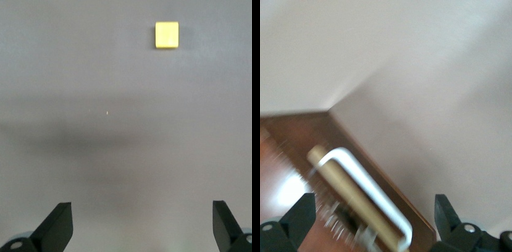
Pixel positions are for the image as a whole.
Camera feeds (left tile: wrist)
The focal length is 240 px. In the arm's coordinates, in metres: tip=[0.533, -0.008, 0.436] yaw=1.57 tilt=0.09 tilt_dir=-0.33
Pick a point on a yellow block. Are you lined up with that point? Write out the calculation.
Yellow block: pixel (167, 34)
Spot straight below the gripper: (157, 107)
Gap right in the picture: about 0.024 m
Gap up in the picture: about 0.165 m
Picture right, in the arm's axes = (cos(yaw), sin(yaw)) = (cos(1.57), sin(1.57)) = (0.001, 1.000)
Picture up, in the arm's axes = (-sin(yaw), cos(yaw)) = (-1.000, 0.001)
Move = gap right * picture right + gap up * picture up = 0.024 * (0.001, 1.000) + 0.165 * (-1.000, 0.001) = (-0.165, 0.024) m
Goal = tip + move = (0.533, -0.008) + (-0.165, 0.024) = (0.368, 0.016) m
Distance to move = sqrt((-0.165)^2 + 0.024^2) = 0.167 m
Lined up (within 0.02 m)? 0.167 >= 0.02, so no
